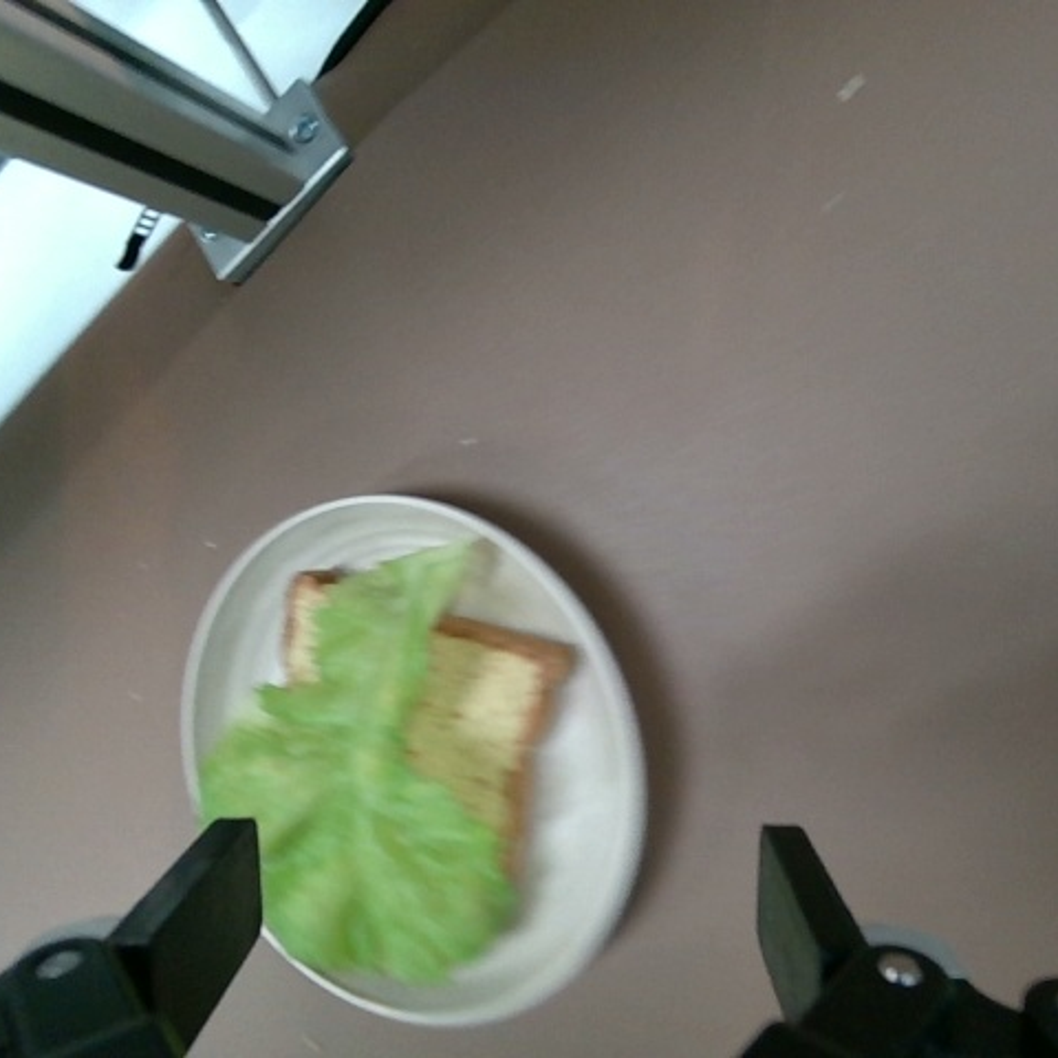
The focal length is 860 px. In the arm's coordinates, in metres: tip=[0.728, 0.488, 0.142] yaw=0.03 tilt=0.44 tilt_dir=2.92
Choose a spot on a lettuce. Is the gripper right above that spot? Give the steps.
Lettuce: pixel (351, 818)
Going straight down, the gripper lands at: (712, 697)
Offset right in the picture ≈ -0.120 m
Offset up in the picture ≈ -0.042 m
Picture right, in the arm's axes = (cos(yaw), sin(yaw)) = (cos(0.03), sin(0.03)) = (1.000, 0.030)
Picture up, in the arm's axes = (-sin(yaw), cos(yaw)) = (-0.030, 1.000)
Move = offset right × picture right + offset up × picture up = -0.120 × (1.000, 0.030) + (-0.042) × (-0.030, 1.000) = (-0.119, -0.046) m
Goal = tip + move = (0.728, 0.488) + (-0.119, -0.046) = (0.609, 0.442) m
Length of the move = √((-0.119)² + (-0.046)²) = 0.128 m
Lined up (within 0.02 m)? 0.128 ≥ 0.02, so no
